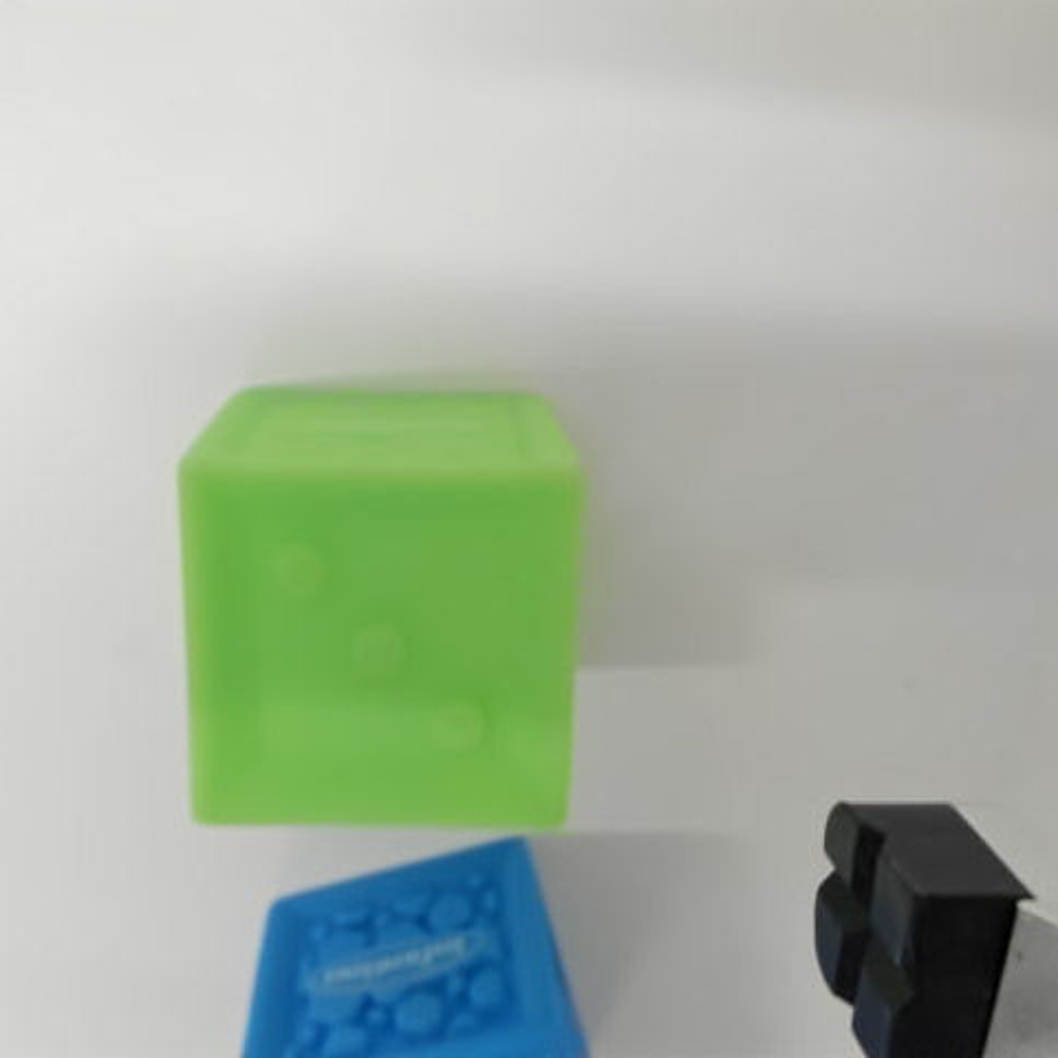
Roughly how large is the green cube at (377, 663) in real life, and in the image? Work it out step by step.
Actual span ≈ 7.0 cm
Opposite edges: (375, 824), (382, 394)
Span in pixels = √((382 − 375)² + (824 − 394)²) = 430 px
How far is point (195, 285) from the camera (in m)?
0.191
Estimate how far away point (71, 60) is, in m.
0.181
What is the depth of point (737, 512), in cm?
20.1
